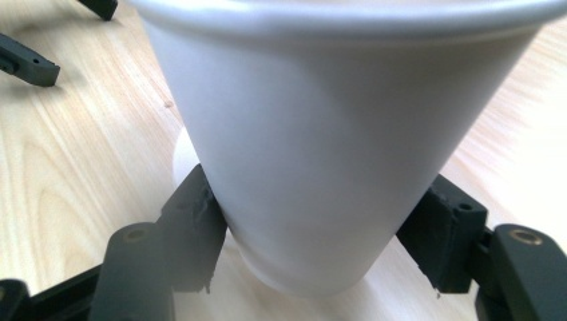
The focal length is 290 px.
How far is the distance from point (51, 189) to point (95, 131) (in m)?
0.041

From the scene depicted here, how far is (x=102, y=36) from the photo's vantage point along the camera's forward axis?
23.3cm

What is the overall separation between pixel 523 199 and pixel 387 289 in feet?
0.307

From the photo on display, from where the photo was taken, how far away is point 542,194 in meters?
0.156

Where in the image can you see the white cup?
(334, 149)

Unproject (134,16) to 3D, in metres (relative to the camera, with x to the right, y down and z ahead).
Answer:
(-0.128, -0.126, 0.250)

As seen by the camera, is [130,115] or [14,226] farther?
[130,115]

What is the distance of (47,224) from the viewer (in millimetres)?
142

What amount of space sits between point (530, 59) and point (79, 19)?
36.9 cm

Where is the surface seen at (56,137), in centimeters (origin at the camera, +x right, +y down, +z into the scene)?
(-13.6, -1.5, 17.3)

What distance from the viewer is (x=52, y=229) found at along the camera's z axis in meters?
0.141

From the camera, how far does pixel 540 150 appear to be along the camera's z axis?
17.2cm

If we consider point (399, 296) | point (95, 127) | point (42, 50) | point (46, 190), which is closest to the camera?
point (399, 296)

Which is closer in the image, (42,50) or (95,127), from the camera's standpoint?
(95,127)

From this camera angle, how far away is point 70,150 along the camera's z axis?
168 mm

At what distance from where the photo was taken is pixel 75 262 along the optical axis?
0.132 m

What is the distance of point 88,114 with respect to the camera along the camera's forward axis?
18.5 cm

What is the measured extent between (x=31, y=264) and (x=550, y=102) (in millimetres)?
316
